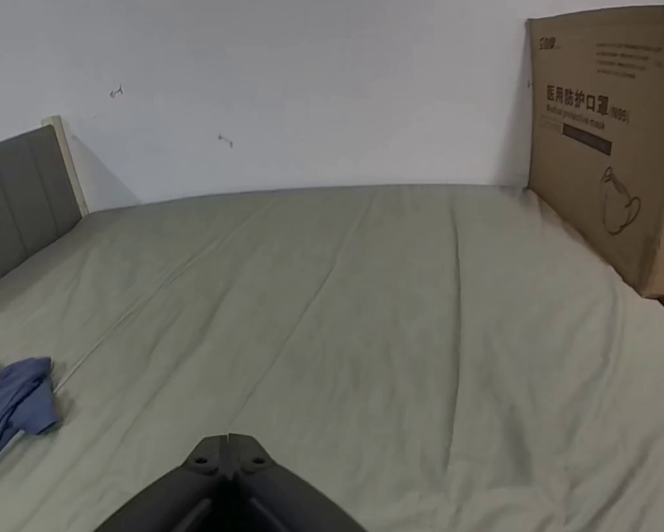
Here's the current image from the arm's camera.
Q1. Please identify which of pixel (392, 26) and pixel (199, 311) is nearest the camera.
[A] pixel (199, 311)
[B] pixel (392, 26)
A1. [A] pixel (199, 311)

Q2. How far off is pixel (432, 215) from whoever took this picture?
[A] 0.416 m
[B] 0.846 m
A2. [B] 0.846 m

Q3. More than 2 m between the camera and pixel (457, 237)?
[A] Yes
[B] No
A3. [B] No

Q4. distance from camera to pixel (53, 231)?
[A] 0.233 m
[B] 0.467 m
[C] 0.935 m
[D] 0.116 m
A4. [C] 0.935 m

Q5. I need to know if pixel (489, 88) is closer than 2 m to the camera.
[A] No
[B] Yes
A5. [B] Yes

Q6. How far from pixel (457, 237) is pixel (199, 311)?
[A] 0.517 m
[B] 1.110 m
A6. [A] 0.517 m

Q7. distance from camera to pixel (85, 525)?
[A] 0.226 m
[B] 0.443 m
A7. [A] 0.226 m

